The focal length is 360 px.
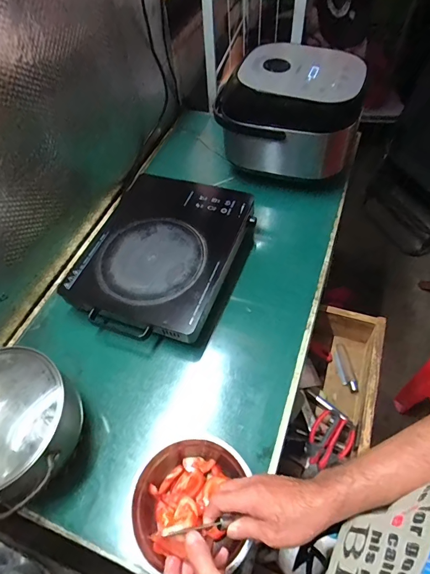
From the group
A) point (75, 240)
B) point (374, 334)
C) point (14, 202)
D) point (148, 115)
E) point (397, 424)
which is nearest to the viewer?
point (14, 202)

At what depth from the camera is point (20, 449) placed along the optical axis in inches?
20.09

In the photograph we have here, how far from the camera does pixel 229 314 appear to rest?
0.750 m

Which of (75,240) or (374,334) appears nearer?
(374,334)

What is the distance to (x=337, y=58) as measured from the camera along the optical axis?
34.58 inches

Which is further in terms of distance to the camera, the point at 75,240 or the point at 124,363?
the point at 75,240

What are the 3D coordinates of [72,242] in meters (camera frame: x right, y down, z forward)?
(-0.366, -0.114, 0.919)

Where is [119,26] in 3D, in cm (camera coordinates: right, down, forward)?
(-24.2, -65.5, 90.5)

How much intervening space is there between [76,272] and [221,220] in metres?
0.356

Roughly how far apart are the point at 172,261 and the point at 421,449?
1.797 feet

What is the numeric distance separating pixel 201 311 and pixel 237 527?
0.371m

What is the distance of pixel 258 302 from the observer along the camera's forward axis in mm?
807

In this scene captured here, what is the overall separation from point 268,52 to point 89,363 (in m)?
0.863

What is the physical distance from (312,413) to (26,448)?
532mm

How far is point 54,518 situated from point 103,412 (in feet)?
0.556

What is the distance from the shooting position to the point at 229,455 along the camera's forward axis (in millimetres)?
554

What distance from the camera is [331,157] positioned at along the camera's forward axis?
91.3 centimetres

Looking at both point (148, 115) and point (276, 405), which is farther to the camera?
point (148, 115)

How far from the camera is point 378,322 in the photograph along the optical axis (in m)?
0.797

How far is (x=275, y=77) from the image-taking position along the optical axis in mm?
914

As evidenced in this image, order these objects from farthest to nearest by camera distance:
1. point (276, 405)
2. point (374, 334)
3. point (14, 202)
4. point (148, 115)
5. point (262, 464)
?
point (148, 115)
point (374, 334)
point (14, 202)
point (276, 405)
point (262, 464)

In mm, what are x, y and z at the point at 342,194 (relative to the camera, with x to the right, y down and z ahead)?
(357, -257, 1002)

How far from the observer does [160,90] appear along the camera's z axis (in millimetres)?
1100
